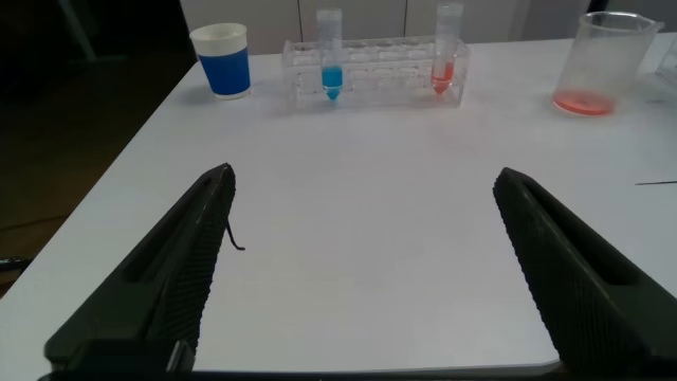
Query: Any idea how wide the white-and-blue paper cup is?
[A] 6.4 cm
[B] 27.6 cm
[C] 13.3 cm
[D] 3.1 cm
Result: A
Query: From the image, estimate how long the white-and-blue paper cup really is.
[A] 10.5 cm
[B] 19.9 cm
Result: A
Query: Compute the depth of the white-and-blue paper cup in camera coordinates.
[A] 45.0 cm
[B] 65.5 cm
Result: A
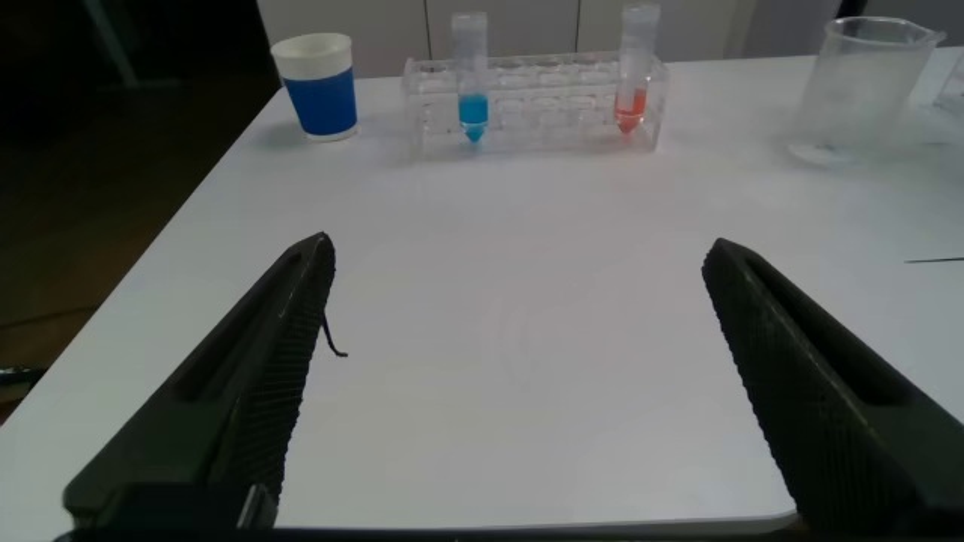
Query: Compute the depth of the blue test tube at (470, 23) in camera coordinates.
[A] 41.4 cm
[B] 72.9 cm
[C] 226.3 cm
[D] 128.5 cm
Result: A
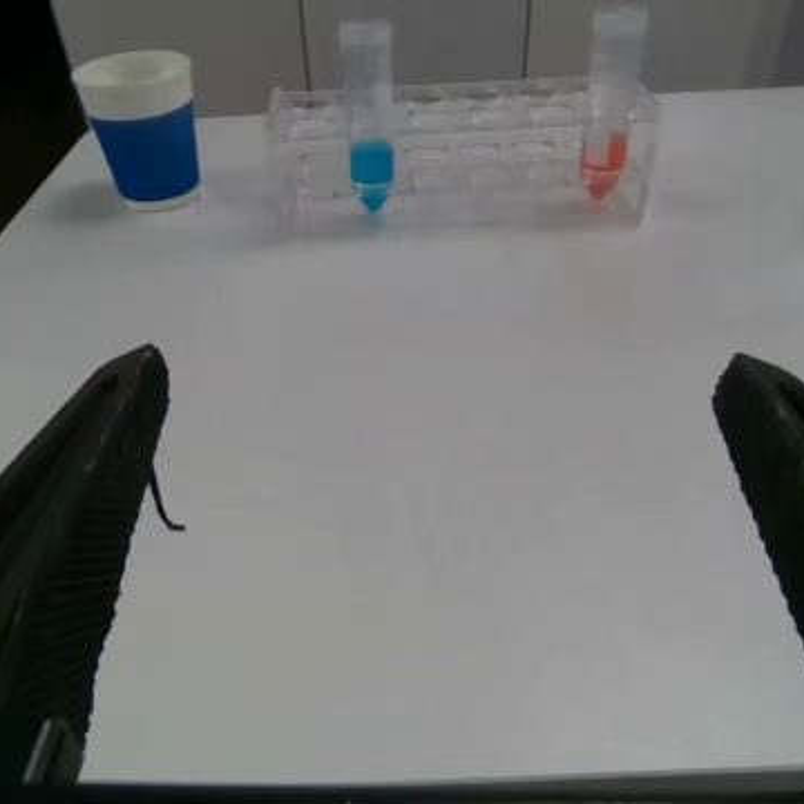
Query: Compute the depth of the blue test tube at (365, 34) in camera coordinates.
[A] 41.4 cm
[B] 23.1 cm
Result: A
